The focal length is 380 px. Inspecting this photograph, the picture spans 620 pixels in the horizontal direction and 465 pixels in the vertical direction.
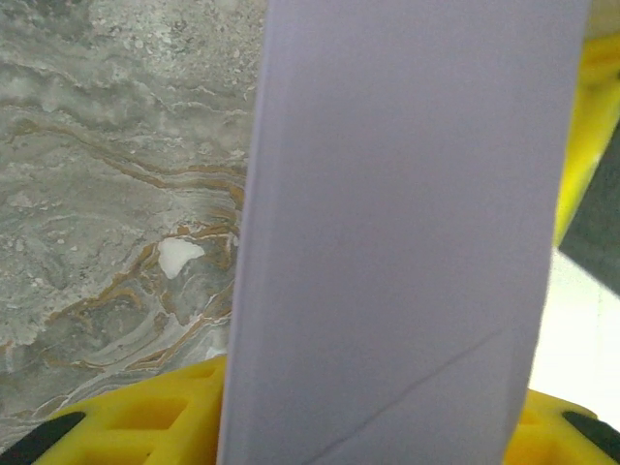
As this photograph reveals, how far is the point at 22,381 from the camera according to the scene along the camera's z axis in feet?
0.587

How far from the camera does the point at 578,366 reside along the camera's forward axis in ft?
0.692

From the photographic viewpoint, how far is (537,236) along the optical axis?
52 mm

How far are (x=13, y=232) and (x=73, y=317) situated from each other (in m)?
0.048

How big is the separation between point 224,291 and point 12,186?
0.360 feet

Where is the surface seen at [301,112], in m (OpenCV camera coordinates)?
(-0.002, -0.016, 0.051)

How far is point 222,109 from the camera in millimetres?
185

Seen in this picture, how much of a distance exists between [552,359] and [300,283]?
0.217 meters

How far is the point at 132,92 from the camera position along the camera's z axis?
18.0cm

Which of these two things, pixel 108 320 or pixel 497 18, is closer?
pixel 497 18

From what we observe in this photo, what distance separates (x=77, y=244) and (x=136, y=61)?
0.092 m

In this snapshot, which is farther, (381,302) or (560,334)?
(560,334)

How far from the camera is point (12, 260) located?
0.177 metres

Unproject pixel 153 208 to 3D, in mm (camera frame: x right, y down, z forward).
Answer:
(-78, -12, 183)

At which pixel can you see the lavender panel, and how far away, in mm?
(407,223), 50 mm

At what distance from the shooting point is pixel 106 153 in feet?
0.589

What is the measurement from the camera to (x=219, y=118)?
0.185 metres

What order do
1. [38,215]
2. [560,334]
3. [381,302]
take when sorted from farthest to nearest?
[560,334] → [38,215] → [381,302]
